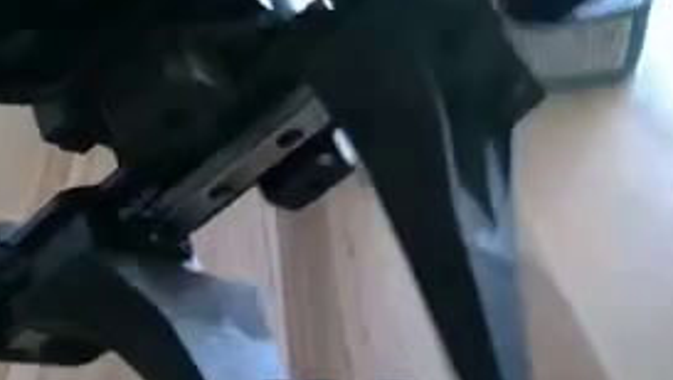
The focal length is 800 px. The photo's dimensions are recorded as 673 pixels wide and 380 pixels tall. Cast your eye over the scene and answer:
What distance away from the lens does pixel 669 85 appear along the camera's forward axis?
0.381 m

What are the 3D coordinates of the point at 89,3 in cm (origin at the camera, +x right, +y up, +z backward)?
(-4.5, 3.3, -14.3)

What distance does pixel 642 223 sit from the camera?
29.2 cm

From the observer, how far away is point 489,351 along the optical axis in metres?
0.134

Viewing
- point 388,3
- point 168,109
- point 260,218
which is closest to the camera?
point 388,3

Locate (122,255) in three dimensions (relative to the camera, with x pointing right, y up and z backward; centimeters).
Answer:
(-4.5, -1.4, -16.4)

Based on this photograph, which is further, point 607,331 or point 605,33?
point 605,33

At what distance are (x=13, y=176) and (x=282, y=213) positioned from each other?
127 millimetres

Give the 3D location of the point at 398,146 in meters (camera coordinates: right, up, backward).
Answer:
(0.010, 0.007, -0.142)

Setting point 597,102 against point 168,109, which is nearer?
point 168,109

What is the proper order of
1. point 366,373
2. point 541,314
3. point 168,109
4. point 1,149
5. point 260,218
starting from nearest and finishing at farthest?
point 168,109 < point 366,373 < point 541,314 < point 260,218 < point 1,149

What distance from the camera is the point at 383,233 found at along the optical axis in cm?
29.3

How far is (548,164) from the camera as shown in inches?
12.96

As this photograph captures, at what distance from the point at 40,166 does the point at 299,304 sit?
156 mm

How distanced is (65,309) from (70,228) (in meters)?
0.018

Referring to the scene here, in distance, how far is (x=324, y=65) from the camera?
0.143m

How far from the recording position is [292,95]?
0.538 ft

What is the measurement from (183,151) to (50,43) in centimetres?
3.6

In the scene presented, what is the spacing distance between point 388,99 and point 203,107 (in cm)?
4.1

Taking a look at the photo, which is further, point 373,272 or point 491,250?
point 373,272

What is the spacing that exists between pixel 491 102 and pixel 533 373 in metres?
0.100

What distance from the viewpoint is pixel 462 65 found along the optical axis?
5.95 inches

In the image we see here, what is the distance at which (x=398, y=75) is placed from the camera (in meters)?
0.141
